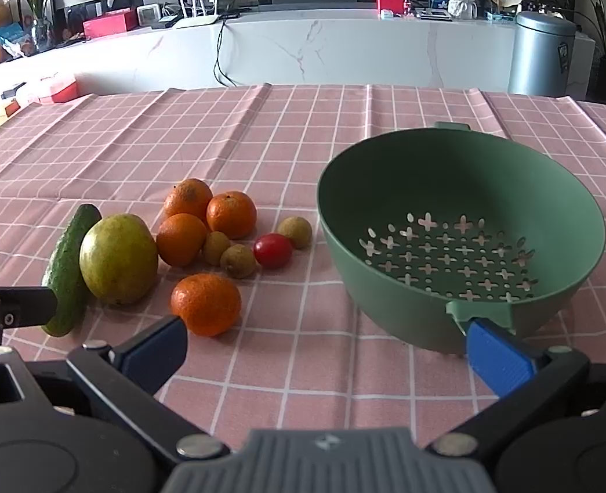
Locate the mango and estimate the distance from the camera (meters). (118, 259), 0.286 meters
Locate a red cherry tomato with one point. (272, 249)
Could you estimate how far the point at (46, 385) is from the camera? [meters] Around 0.076 meters
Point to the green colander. (460, 197)
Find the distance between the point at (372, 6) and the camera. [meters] Around 1.728 meters
